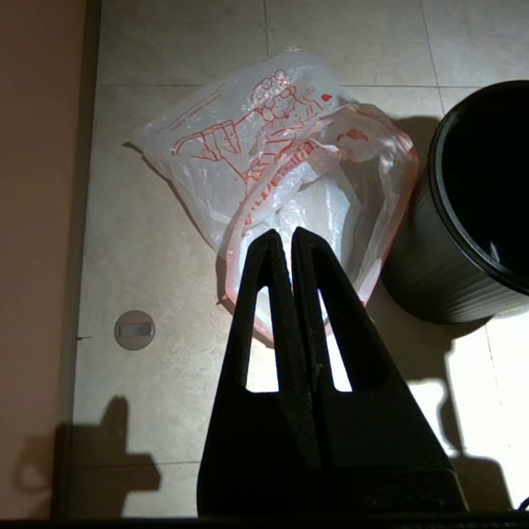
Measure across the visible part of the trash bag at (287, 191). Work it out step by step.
Physical size: about 32.9 cm
Edge pixels: (206, 239), (397, 128)
Size in the image = sqrt((397 - 206)^2 + (239 - 128)^2) = 221 px
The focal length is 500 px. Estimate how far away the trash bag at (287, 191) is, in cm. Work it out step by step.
Distance = focal length * physical size / size in the image = 500 * 32.9 / 221 = 74.4 cm
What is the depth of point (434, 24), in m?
1.071
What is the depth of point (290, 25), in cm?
103.1
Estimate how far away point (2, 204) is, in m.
0.500
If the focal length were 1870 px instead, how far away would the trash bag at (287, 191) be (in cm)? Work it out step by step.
Distance = focal length * physical size / size in the image = 1870 * 32.9 / 221 = 278.4 cm
